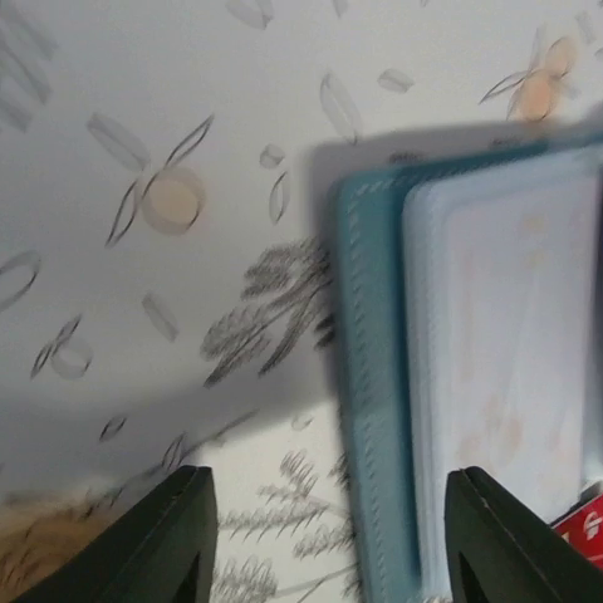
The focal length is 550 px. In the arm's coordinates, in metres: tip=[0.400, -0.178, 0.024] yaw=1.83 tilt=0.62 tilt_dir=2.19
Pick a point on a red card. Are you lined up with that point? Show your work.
Red card: pixel (581, 528)
Where the gripper would land if lowered straight down: (292, 462)
Offset right in the picture ≈ 0.104 m
Offset up in the picture ≈ -0.058 m
Picture right, in the arm's axes = (cos(yaw), sin(yaw)) = (cos(1.83), sin(1.83)) = (-0.256, 0.967)
Picture up, in the arm's axes = (-sin(yaw), cos(yaw)) = (-0.967, -0.256)
Move = offset right × picture right + offset up × picture up = 0.104 × (-0.256, 0.967) + (-0.058) × (-0.967, -0.256) = (0.029, 0.115) m
Goal = tip + move = (0.400, -0.178) + (0.029, 0.115) = (0.429, -0.063) m
Length of the move = √(0.029² + 0.115²) = 0.119 m
Lined up (within 0.02 m)? 0.119 ≥ 0.02, so no
